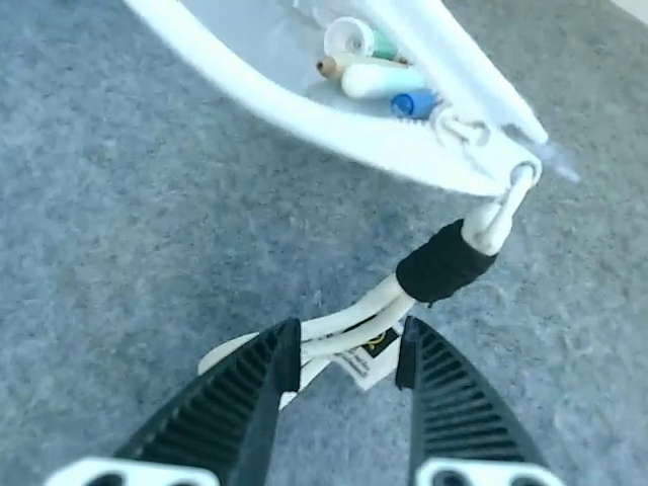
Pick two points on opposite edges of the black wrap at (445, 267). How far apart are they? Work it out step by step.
Actual size ≈ 1.6 cm
Endpoints: (426, 243), (462, 287)
Size in pixels = √((462 - 426)² + (287 - 243)²) = 57 px
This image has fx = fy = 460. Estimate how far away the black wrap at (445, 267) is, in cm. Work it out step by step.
Depth = focal length · actual size / size in pixels = 460 · 1.6 / 57 = 12.9 cm
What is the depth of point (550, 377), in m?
0.19
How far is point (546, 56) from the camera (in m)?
0.31
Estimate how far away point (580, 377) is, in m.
0.19
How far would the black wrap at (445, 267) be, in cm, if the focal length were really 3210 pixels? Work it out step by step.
Depth = focal length · actual size / size in pixels = 3210 · 1.6 / 57 = 90.1 cm
